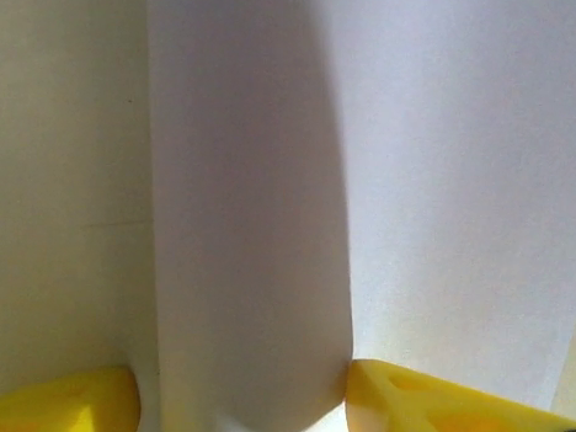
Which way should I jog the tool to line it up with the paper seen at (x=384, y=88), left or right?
right
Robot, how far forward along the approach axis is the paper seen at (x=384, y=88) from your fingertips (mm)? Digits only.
6
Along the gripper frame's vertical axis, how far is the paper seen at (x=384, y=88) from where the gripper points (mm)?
up 56
